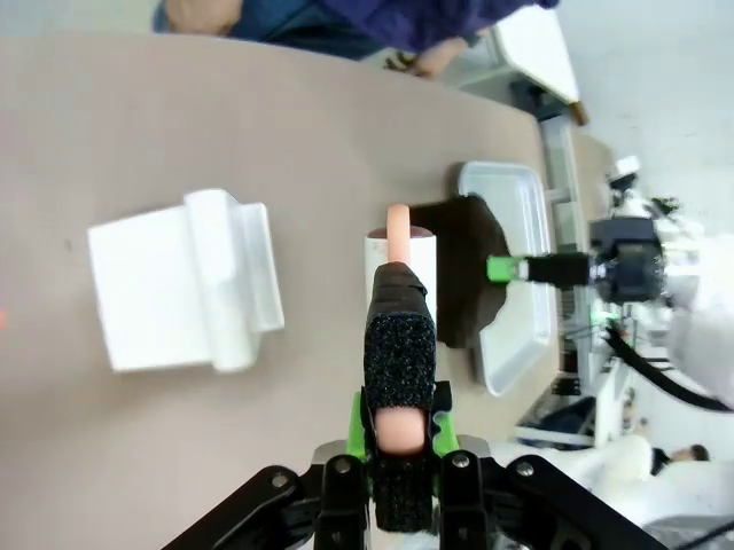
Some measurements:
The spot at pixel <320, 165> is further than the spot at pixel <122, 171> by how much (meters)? 0.140
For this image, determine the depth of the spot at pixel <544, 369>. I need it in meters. 0.840
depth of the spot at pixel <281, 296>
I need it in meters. 0.369
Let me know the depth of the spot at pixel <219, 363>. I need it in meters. 0.238
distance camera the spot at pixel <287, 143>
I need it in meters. 0.375
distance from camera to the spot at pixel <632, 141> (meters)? 2.844
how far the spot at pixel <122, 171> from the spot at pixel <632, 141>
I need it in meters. 3.691
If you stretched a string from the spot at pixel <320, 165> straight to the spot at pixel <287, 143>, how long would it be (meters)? 0.044
